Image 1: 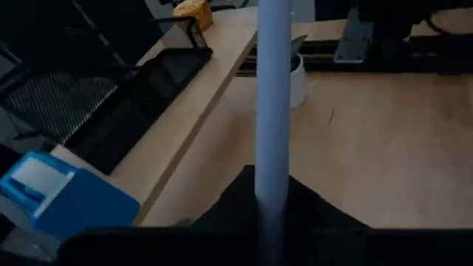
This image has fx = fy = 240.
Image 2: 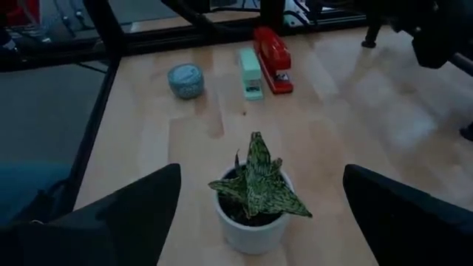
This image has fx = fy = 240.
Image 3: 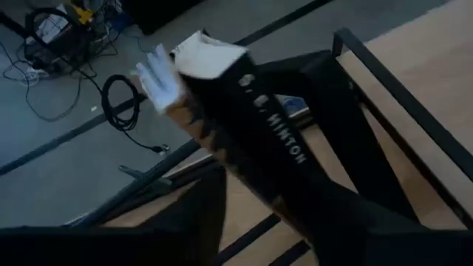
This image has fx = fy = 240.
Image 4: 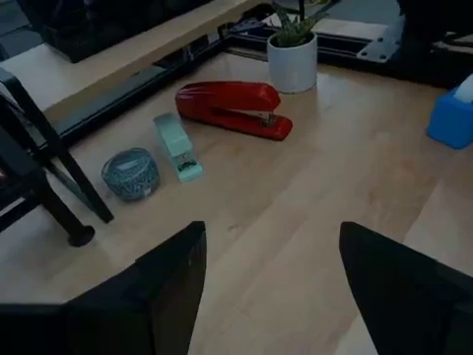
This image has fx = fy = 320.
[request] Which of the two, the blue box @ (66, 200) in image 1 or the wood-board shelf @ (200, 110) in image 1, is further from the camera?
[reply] the wood-board shelf
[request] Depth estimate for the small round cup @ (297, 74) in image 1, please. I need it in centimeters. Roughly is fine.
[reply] 37cm
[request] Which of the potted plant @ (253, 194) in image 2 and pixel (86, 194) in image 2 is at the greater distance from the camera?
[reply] pixel (86, 194) in image 2
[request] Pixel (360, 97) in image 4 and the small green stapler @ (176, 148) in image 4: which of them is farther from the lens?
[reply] pixel (360, 97) in image 4
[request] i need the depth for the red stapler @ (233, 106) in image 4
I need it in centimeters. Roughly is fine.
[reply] 43cm
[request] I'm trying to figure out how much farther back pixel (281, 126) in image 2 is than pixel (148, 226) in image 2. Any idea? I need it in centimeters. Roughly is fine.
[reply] 30cm
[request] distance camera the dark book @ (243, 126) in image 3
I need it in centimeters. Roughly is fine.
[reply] 8cm
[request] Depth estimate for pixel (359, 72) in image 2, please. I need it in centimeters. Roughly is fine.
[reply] 46cm
